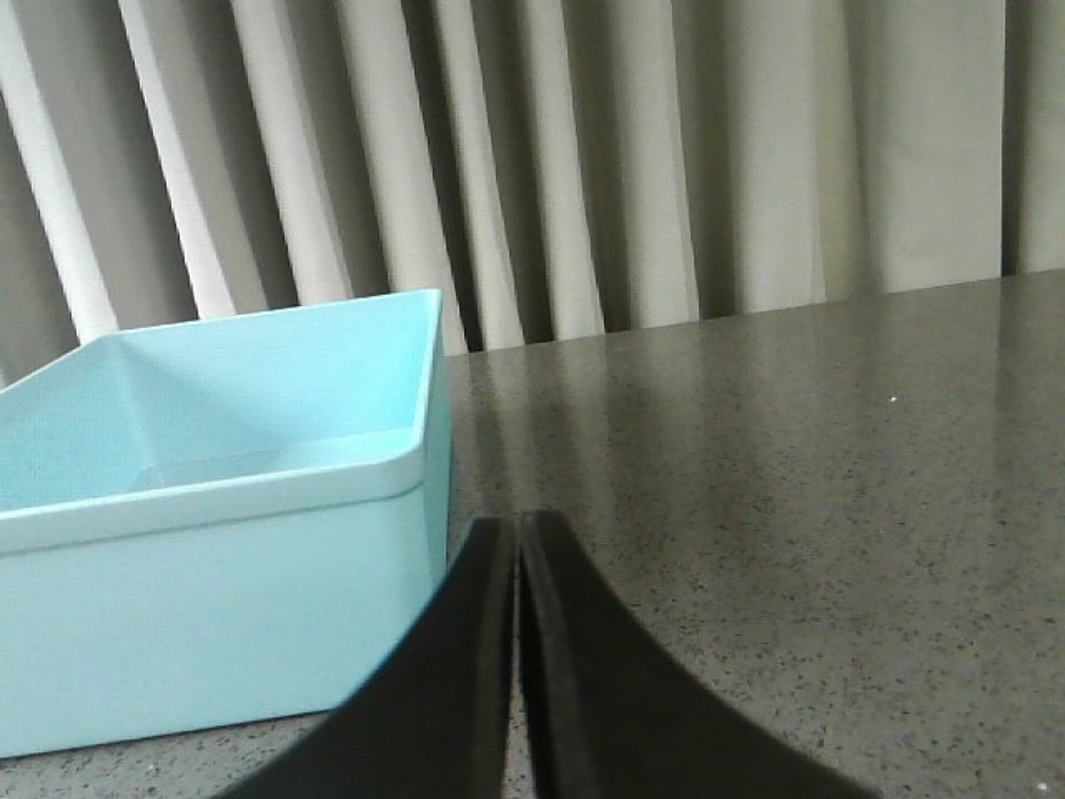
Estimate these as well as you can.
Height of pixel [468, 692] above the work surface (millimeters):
159
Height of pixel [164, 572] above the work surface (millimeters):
74
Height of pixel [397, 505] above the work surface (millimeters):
84
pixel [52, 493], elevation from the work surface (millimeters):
36
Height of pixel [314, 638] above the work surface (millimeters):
37
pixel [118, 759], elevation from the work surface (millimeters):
0
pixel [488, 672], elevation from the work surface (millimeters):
158
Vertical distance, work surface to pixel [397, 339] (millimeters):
69
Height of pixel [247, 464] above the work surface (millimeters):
0
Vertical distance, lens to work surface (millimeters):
206
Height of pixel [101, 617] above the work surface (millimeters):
60
